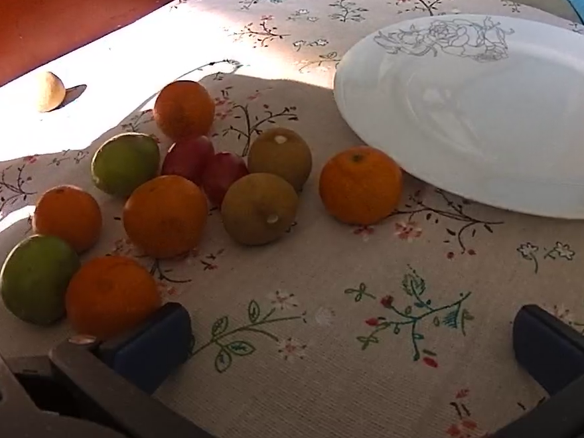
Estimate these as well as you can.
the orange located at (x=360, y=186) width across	1.2 in.
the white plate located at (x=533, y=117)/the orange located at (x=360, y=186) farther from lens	The white plate.
